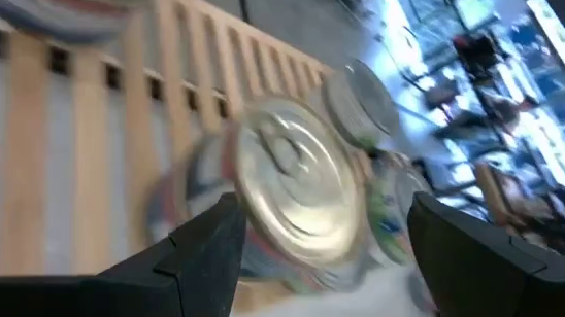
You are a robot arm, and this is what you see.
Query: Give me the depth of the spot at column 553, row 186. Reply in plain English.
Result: The spot at column 553, row 186 sits about 11 feet away.
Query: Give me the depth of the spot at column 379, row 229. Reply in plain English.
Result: The spot at column 379, row 229 sits about 1 foot away.
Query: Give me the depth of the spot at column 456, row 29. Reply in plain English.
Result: The spot at column 456, row 29 sits about 13 feet away.
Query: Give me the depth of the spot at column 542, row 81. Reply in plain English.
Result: The spot at column 542, row 81 sits about 11 feet away.
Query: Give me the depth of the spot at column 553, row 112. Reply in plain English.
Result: The spot at column 553, row 112 sits about 11 feet away.
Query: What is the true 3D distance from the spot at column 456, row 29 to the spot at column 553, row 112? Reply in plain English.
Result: About 5 feet apart.
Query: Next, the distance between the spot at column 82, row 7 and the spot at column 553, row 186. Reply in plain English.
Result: They're about 14 feet apart.
